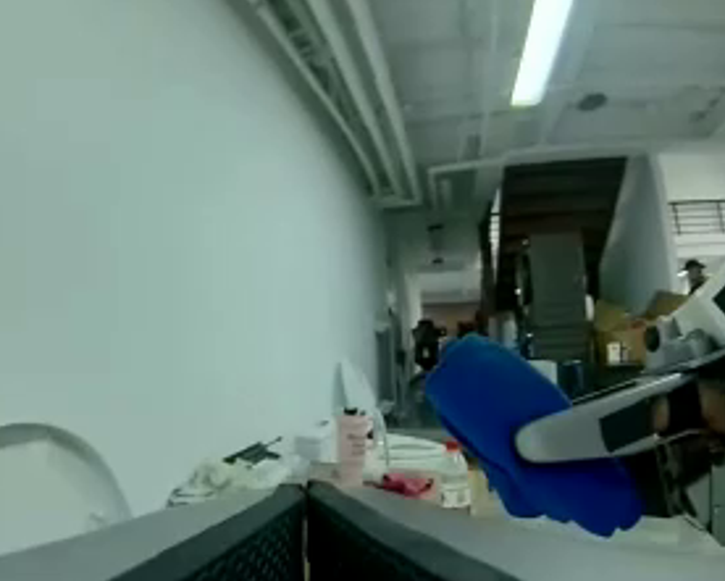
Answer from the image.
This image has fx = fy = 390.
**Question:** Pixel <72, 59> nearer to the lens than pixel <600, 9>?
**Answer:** Yes

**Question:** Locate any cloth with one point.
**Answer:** <487, 395>

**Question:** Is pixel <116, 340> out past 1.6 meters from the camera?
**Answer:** No

